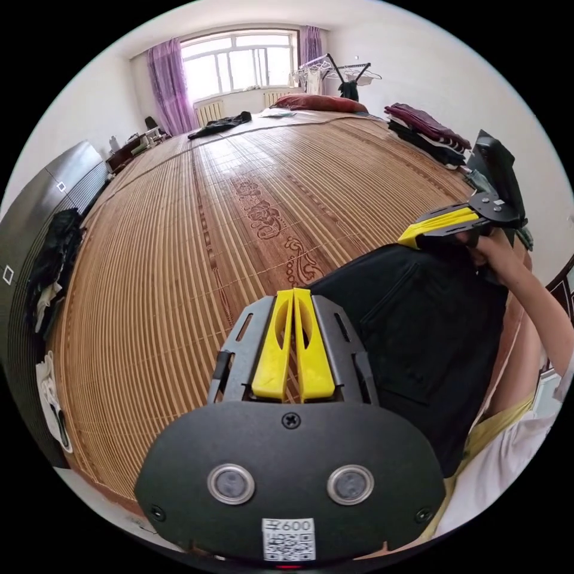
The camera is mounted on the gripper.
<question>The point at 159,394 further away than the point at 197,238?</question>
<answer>Nope</answer>
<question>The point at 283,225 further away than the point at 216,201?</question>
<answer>Nope</answer>
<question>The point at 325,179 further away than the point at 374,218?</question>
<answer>Yep</answer>
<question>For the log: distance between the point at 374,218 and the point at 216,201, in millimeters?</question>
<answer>Close to 470 millimetres.</answer>
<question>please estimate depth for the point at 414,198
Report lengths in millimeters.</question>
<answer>I'd estimate 449 millimetres.</answer>
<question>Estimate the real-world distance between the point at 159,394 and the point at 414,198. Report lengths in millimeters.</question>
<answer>Around 903 millimetres.</answer>
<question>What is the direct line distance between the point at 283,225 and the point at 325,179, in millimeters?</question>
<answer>Straight line: 273 millimetres.</answer>
